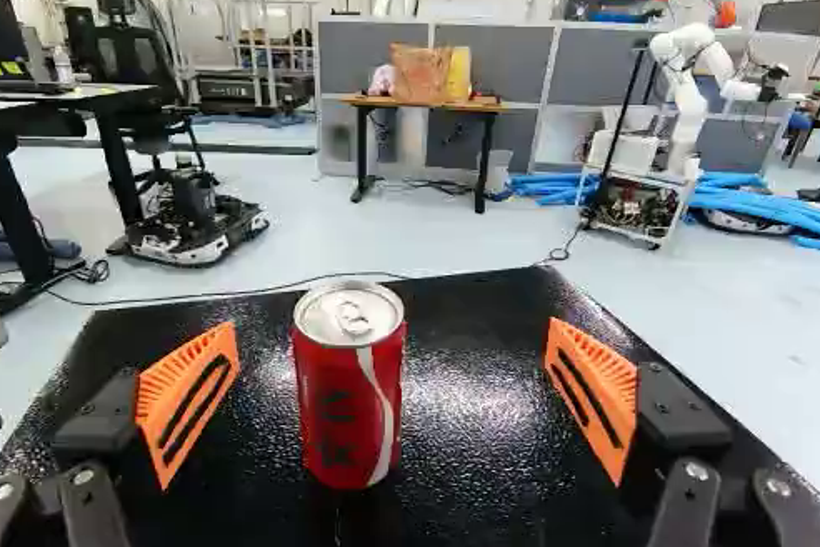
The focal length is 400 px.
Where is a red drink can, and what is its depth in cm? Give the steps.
Position in the image: (347, 397)
Edges: (297, 384), (400, 384)
Size in the image = 400 − 297 = 103 px
True size ≈ 5.1 cm
Depth = focal length × true size / size in the image = 400 × 5.1 / 103 = 19.8 cm
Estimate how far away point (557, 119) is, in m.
2.947
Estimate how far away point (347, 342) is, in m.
0.179
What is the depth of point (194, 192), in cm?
200.9
